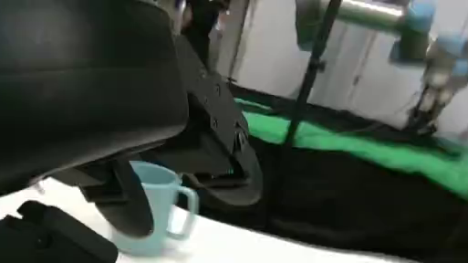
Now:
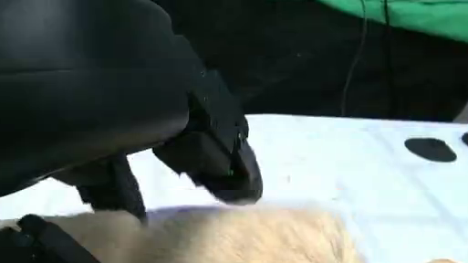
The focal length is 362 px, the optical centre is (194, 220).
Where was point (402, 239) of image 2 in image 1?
out of view
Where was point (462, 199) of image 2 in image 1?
out of view
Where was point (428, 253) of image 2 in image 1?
out of view
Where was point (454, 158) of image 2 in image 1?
out of view
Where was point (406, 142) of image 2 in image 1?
out of view
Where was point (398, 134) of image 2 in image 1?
out of view
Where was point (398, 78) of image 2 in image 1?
out of view
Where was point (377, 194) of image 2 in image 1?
out of view
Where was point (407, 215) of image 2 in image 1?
out of view
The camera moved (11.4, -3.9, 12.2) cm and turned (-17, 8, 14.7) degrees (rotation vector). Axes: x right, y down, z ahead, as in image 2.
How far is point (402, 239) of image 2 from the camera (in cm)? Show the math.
In image 1: out of view, so can't triangulate
Depth ≈ 29.7 cm
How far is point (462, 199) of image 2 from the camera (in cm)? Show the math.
In image 1: out of view, so can't triangulate
Depth ≈ 34.7 cm
